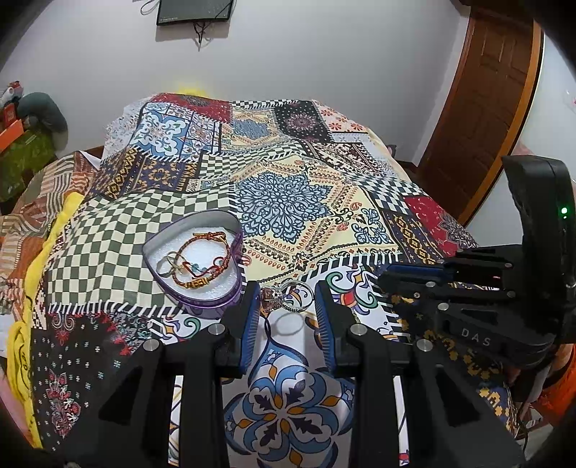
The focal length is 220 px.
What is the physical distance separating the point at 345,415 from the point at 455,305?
0.094m

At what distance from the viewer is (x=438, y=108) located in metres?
1.482

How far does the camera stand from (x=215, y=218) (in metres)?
0.214

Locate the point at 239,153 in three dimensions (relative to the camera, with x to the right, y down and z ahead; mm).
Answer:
(-107, -170, 454)

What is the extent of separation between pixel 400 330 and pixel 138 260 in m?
0.256

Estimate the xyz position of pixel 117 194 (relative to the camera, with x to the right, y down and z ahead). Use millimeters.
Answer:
(-278, -61, 277)

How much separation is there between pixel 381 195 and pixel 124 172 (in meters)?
0.410

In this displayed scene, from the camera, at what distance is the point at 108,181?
293mm

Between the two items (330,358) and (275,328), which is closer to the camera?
(330,358)

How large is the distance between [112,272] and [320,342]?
0.671 feet

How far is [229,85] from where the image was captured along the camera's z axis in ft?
3.508

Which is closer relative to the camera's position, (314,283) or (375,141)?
(314,283)

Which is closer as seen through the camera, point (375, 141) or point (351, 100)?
point (375, 141)

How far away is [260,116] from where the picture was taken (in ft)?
2.087

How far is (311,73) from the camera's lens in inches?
44.98

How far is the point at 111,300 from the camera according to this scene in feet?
0.498

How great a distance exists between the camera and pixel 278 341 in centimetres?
14.6

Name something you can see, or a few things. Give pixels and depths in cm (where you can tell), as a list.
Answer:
- thin ring (277,297)
- wooden door (479,108)
- purple heart-shaped box (216,304): 15.9 cm
